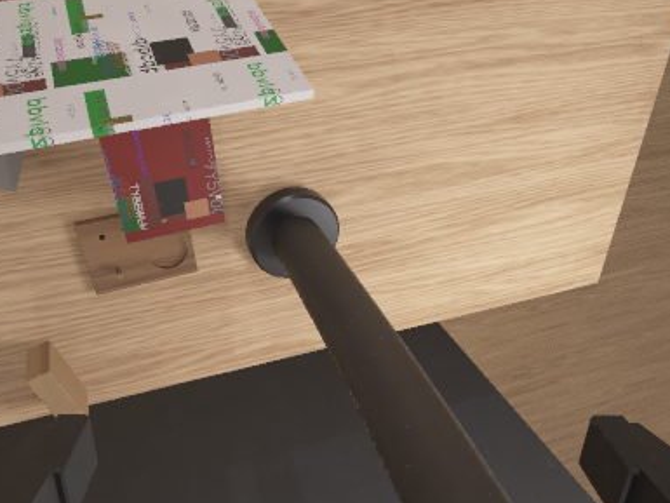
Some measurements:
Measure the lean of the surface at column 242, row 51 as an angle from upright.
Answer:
14 deg.
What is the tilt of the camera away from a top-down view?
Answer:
37 deg.
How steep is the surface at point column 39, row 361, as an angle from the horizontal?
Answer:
90 deg.
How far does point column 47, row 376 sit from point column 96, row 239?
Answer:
0.131 m.
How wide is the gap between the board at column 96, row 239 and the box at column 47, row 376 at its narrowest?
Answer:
0.067 m.
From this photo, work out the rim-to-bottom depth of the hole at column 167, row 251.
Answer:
0.004 m.
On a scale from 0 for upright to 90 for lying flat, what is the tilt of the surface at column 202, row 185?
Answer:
90 deg.
